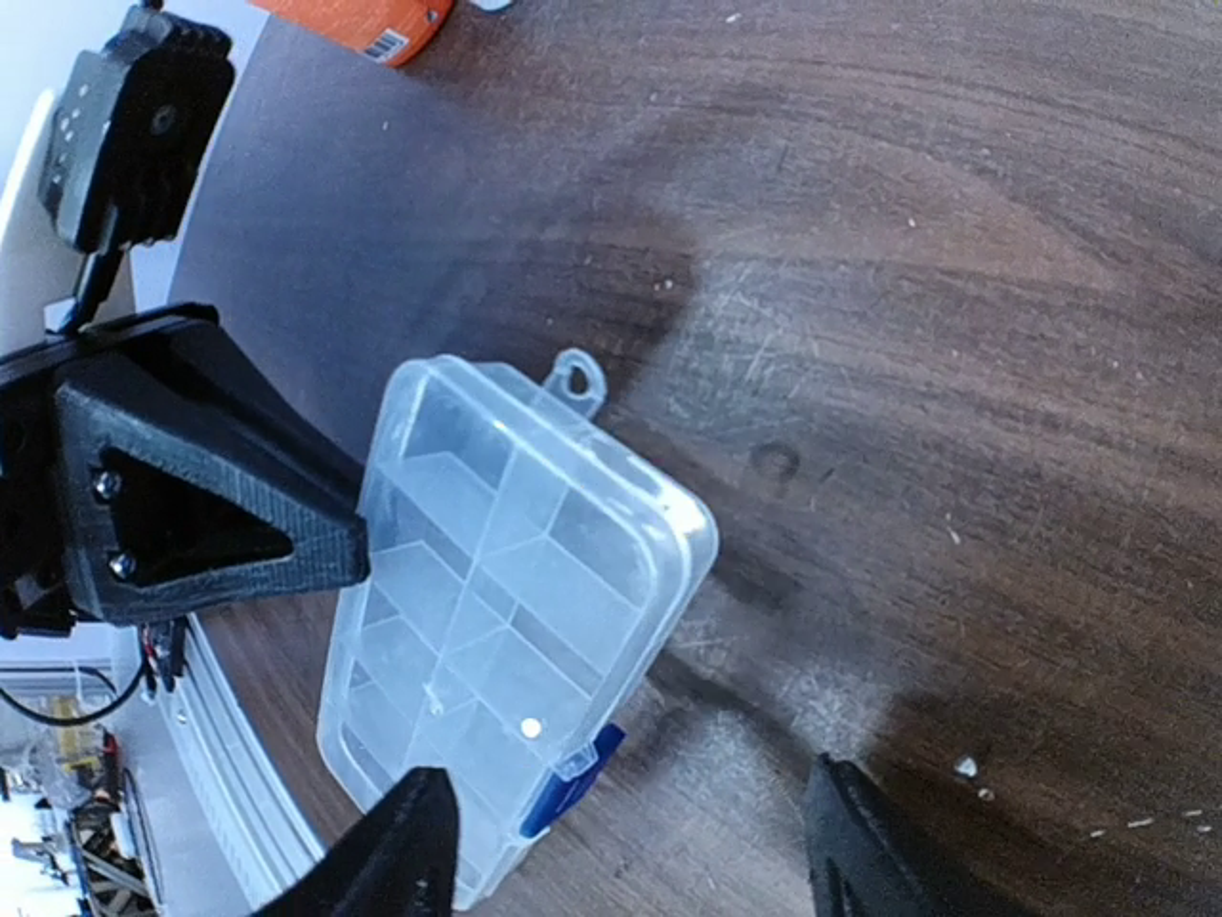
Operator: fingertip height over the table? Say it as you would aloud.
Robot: three centimetres
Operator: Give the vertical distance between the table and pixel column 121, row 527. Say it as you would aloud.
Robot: nine centimetres
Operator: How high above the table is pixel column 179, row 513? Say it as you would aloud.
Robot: seven centimetres
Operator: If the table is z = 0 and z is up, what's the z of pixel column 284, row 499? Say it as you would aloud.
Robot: six centimetres
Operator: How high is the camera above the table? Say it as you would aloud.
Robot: eleven centimetres
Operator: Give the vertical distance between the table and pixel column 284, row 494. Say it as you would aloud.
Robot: six centimetres
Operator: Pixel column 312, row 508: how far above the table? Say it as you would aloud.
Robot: five centimetres
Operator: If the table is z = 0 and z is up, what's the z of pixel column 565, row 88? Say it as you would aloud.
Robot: zero centimetres
